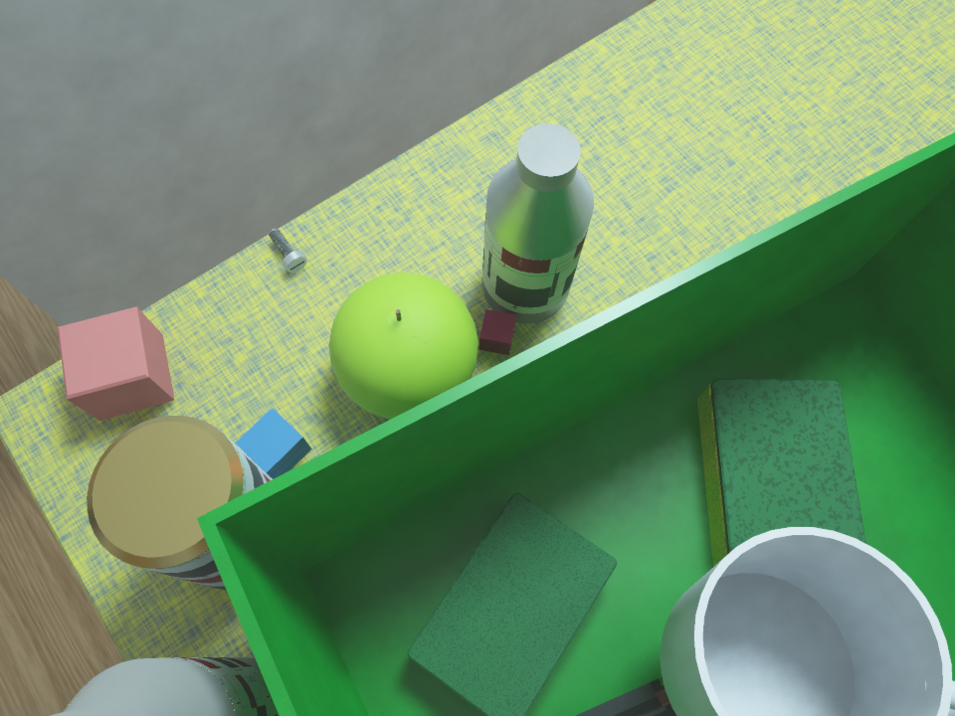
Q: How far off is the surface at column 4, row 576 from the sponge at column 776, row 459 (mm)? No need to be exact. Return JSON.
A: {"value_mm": 1208}
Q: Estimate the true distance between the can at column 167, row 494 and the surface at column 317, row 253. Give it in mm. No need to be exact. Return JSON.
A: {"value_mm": 221}
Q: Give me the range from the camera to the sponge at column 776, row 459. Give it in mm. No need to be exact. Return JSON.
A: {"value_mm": 428}
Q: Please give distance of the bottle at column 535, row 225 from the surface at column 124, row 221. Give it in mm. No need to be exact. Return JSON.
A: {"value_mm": 600}
